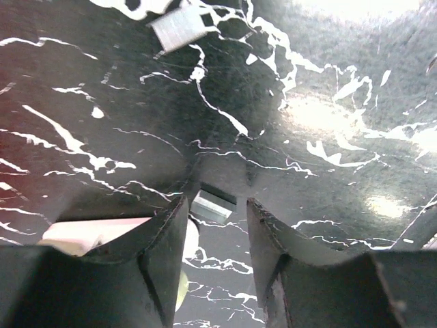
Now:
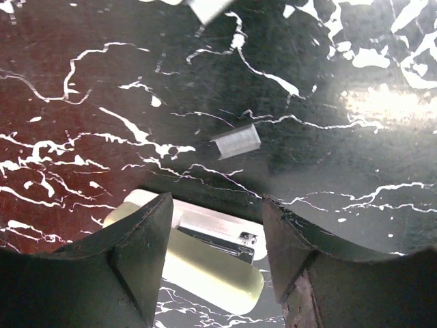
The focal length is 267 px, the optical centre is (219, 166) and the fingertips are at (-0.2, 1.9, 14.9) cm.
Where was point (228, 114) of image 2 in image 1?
[176, 140]
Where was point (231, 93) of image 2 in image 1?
[182, 121]
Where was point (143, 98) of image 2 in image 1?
[82, 106]
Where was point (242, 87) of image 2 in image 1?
[195, 117]
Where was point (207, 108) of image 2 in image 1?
[155, 130]
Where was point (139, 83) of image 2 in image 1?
[80, 89]
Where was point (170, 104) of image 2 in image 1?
[113, 119]
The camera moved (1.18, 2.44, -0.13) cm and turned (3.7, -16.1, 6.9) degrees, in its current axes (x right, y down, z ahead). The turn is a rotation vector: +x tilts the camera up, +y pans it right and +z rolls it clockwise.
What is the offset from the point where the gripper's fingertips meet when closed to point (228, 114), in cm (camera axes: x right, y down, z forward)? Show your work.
Same point in image 1: (176, 140)
Lens distortion: small
Corrected for the turn = (176, 140) rotated by (-3.7, 16.1, -6.9) degrees = (250, 158)
Parallax in y = 158 - 114 = 44 px
Pixels from centre = 158 - 166 = -8 px
Depth = (focal length * move down - pixels from centre * move ahead) / parallax = (267 * 2.44 - (-8) * (-0.13)) / 44 = (651.48 - 1.04) / 44 = 650.44 / 44 = 14.8 cm
Right of the camera = (x - centre x) * depth / focal length = (228 - 219) * 14.8 / 267 = 0.5 cm
Down from the camera = (y - centre y) * depth / focal length = (114 - 166) * 14.8 / 267 = -2.9 cm
From the fingertips = (right, down, depth) - fingertips = (0.5, -2.9, 14.8) - (-0.2, 1.9, 14.9) = (0.7, -4.8, -0.1) cm
Between the fingers? no
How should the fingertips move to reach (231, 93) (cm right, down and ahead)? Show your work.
Same point in image 1: (182, 121)
Lens distortion: small
Corrected for the turn = (182, 121) rotated by (-3.7, 16.1, -6.9) degrees = (253, 139)
Parallax in y = 139 - 93 = 46 px
Pixels from centre = 139 - 166 = -27 px
Depth = (focal length * move down - pixels from centre * move ahead) / parallax = (267 * 2.44 - (-27) * (-0.13)) / 46 = (651.48 - 3.51) / 46 = 647.97 / 46 = 14.1 cm
Right of the camera = (x - centre x) * depth / focal length = (231 - 219) * 14.1 / 267 = 0.6 cm
Down from the camera = (y - centre y) * depth / focal length = (93 - 166) * 14.1 / 267 = -3.9 cm
From the fingertips = (right, down, depth) - fingertips = (0.6, -3.9, 14.1) - (-0.2, 1.9, 14.9) = (0.8, -5.8, -0.8) cm
Between the fingers? no
